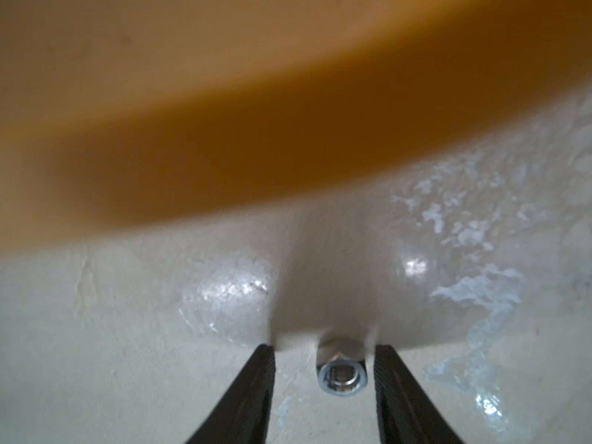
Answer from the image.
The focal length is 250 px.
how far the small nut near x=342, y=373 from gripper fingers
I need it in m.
0.010 m
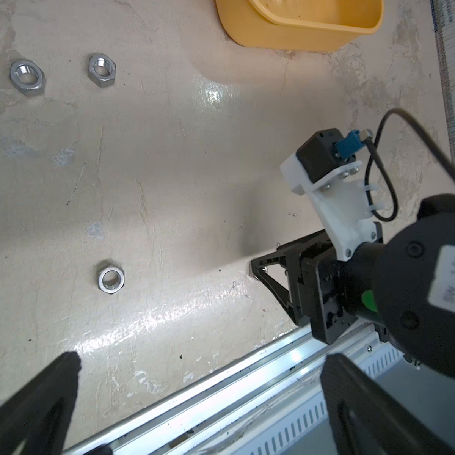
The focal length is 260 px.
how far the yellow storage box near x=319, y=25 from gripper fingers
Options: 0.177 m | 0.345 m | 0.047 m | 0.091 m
0.345 m
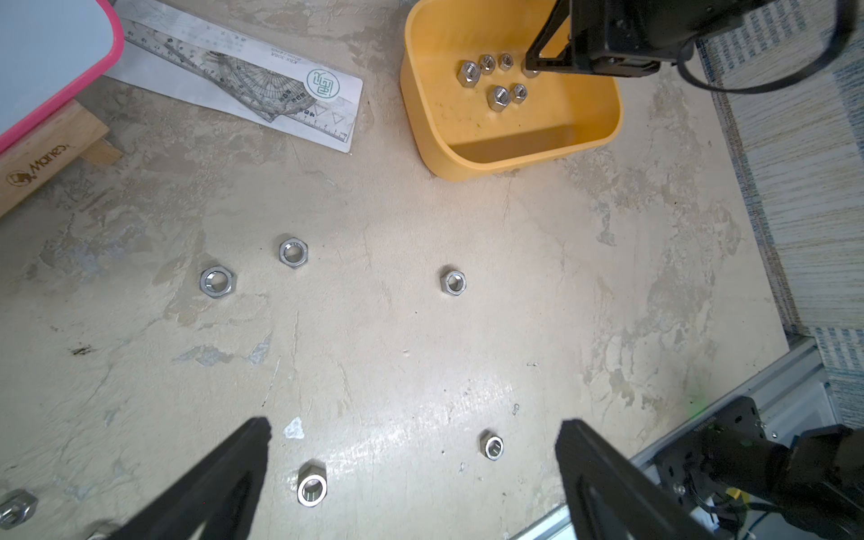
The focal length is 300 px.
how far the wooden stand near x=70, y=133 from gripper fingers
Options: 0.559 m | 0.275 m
0.275 m
